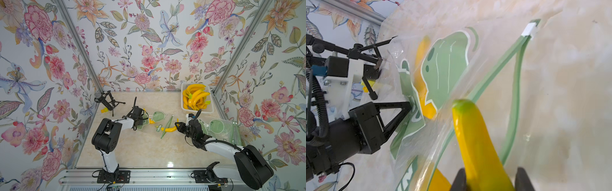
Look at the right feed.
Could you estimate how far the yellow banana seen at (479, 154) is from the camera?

Close to 8.8 centimetres.

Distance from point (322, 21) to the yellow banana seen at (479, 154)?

Around 85.1 centimetres, point to point.

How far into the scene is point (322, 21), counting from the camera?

Point (322, 21) sits about 74.7 centimetres away.

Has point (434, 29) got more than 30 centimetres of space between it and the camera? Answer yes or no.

Yes

